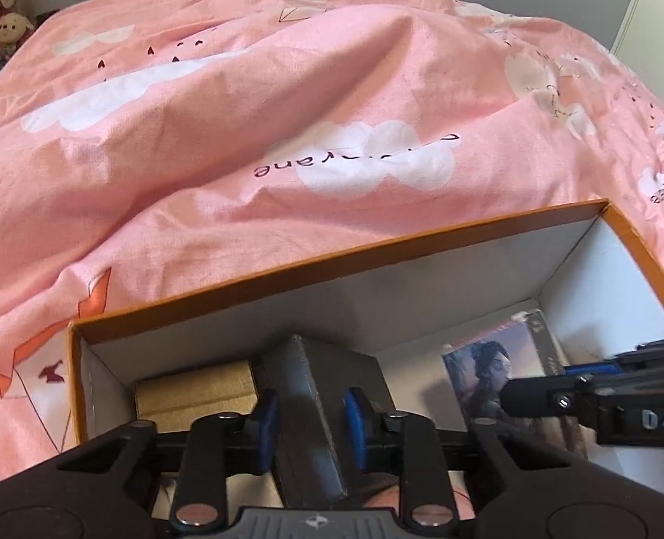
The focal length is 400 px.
Checking: how far is the point at x=187, y=200 from my camera right now? Reply in plain English. Looks like 27.9cm.
Which object lies further away from the lens, the point at x=574, y=145 or the point at x=197, y=170? Reply in plain English. The point at x=574, y=145.
Range to the point at x=201, y=319? Reply in plain English. Depth: 15.3cm.
How far back from the lens is the point at x=432, y=251? Reply in plain English. Its depth is about 18.0cm.
What's the depth to the point at x=65, y=374? Reply in plain English. Roughly 19.8cm from the viewpoint.
the camera and the point at x=21, y=340 more than 30cm apart? True or false? False
